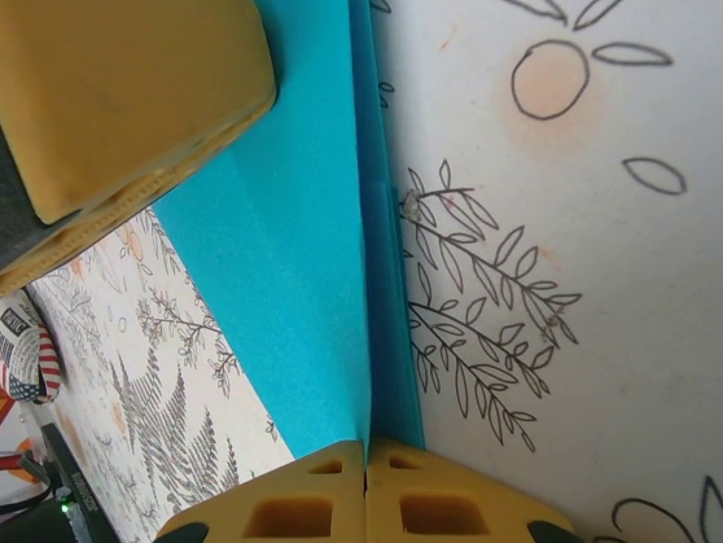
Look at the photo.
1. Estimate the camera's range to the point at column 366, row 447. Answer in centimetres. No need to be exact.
8 centimetres
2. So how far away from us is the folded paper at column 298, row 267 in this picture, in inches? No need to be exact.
4 inches
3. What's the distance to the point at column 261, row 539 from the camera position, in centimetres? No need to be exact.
6 centimetres
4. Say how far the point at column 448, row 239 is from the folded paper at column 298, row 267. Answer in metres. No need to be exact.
0.03 metres
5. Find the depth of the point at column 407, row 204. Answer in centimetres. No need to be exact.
7 centimetres
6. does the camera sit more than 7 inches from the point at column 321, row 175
no
